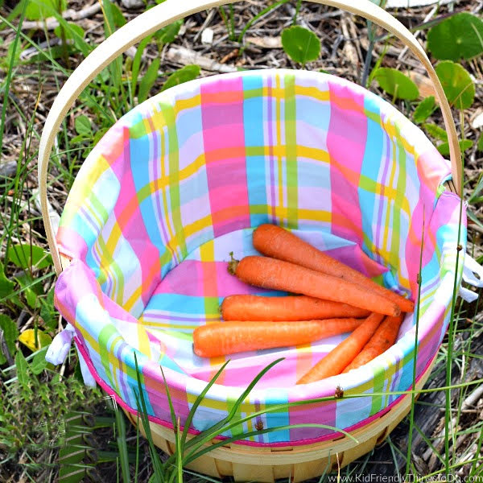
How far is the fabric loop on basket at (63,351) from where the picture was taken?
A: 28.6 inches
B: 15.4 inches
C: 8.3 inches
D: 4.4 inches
A
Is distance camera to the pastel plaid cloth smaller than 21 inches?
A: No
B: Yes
A
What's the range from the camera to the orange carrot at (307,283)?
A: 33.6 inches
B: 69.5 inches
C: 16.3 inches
A
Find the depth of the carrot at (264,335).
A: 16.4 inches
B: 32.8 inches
B
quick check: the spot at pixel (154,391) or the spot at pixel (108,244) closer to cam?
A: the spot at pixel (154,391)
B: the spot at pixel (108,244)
A
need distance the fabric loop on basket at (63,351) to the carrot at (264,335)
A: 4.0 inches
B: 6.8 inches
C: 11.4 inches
B
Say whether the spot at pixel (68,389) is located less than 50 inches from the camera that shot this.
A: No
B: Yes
B
